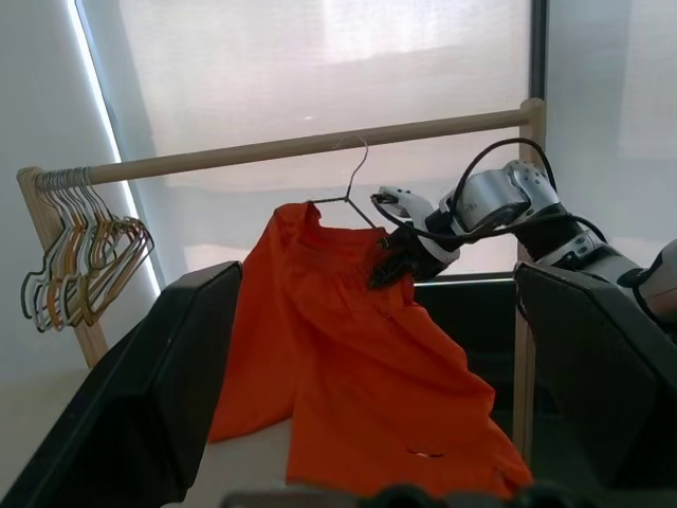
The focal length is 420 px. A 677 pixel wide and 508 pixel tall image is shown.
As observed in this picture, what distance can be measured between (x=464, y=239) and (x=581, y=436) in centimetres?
36.3

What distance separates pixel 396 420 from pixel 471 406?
8.5cm

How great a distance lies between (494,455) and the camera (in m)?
0.416

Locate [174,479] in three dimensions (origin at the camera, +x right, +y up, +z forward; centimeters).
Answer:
(-2.9, -3.9, 7.2)

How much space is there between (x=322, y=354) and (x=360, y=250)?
14.1cm

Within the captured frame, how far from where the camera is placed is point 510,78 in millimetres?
1065

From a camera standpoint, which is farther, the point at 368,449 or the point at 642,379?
the point at 368,449

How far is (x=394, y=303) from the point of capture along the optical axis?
1.627 feet

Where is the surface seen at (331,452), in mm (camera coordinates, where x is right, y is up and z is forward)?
(-7, -209, 441)

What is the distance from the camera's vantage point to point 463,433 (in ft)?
1.459

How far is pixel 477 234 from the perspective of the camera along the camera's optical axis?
423 mm

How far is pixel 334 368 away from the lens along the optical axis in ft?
1.714

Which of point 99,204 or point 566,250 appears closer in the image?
point 566,250

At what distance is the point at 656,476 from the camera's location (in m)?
0.064

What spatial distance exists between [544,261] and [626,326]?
36.4 centimetres

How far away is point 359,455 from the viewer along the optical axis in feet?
1.442

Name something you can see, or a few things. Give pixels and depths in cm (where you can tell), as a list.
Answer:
- wooden rail (318,147): 59.8 cm
- wire hanger (347,198)
